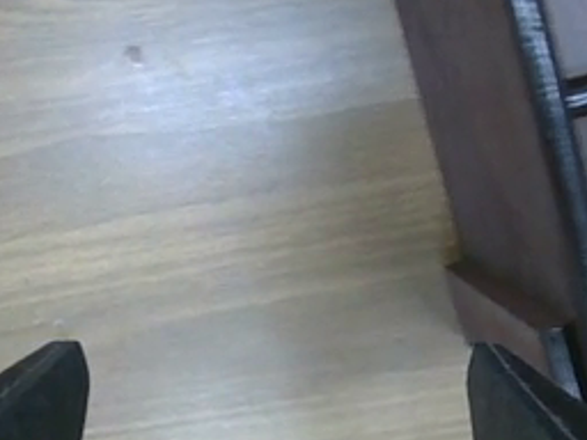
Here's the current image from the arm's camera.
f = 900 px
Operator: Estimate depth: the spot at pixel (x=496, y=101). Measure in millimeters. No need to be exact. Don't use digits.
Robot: two hundred twenty-three millimetres
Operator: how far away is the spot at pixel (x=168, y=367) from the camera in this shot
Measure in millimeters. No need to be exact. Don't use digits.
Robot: three hundred fifty-three millimetres
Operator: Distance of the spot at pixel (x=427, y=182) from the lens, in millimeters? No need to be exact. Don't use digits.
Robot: three hundred forty-one millimetres
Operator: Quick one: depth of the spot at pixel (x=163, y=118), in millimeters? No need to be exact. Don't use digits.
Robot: three hundred forty-two millimetres
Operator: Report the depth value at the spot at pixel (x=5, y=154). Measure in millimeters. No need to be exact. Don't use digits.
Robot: three hundred forty-six millimetres
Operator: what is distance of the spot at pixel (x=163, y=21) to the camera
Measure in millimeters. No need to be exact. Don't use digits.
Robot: three hundred thirty-eight millimetres
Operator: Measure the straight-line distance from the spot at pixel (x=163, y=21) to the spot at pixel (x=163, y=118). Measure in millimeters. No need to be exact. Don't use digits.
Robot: thirty-six millimetres
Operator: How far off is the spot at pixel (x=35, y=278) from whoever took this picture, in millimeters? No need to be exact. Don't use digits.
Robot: three hundred fifty-one millimetres
